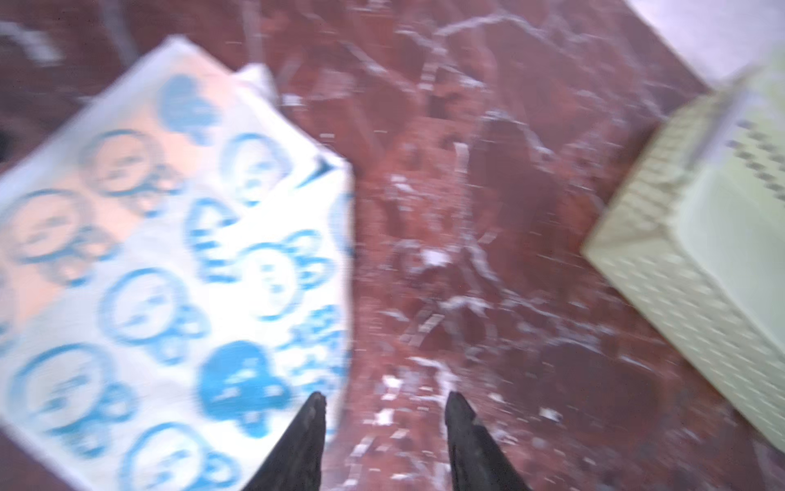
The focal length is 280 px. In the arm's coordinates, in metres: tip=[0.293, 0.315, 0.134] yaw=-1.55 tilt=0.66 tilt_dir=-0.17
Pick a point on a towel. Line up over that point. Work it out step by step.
Towel: at (176, 213)
Going straight down, the gripper lands at: (356, 346)
Gap right in the picture ≈ -0.136 m
Gap up in the picture ≈ 0.094 m
Picture right, in the arm's axes = (cos(yaw), sin(yaw)) = (cos(-1.55), sin(-1.55)) = (0.021, -1.000)
Picture up, in the arm's axes = (-sin(yaw), cos(yaw)) = (1.000, 0.021)
Move = gap right × picture right + gap up × picture up = -0.136 × (0.021, -1.000) + 0.094 × (1.000, 0.021) = (0.091, 0.138) m
New position = tip + move = (0.293, 0.315) + (0.091, 0.138) = (0.384, 0.453) m
Length of the move = √(0.091² + 0.138²) = 0.165 m
Already lined up (within 0.02 m)? 0.165 ≥ 0.02, so no
